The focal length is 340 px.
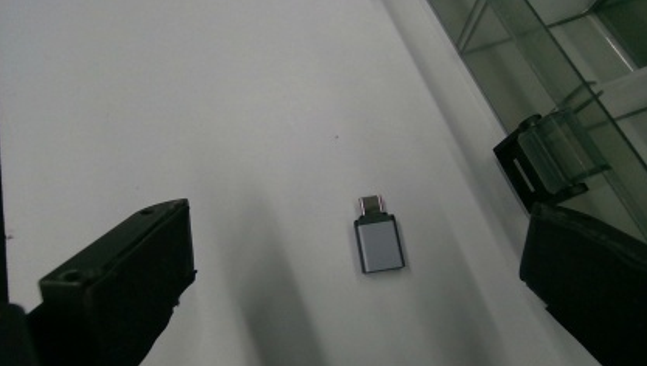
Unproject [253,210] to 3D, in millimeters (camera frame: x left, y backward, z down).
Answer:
(26, -127, 10)

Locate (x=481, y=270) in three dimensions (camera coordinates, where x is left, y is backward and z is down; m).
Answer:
(-0.055, -0.117, 0.030)

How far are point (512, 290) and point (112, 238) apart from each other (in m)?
0.119

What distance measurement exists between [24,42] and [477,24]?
0.653 feet

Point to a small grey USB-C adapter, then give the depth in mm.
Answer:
(377,241), 115 mm

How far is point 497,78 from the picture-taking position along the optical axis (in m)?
0.123

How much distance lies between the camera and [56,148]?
138 millimetres

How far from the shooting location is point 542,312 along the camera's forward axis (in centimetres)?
11.2

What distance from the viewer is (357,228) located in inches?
4.61

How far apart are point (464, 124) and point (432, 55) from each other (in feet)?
0.116

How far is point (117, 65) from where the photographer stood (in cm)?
15.0

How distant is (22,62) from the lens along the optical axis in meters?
0.153

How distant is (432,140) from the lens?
133mm

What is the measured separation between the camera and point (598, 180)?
0.093 metres

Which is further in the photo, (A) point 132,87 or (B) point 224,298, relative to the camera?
(A) point 132,87

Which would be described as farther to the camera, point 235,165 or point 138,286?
point 235,165

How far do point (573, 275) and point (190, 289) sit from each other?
11.2 cm

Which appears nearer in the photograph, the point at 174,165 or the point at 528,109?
the point at 528,109
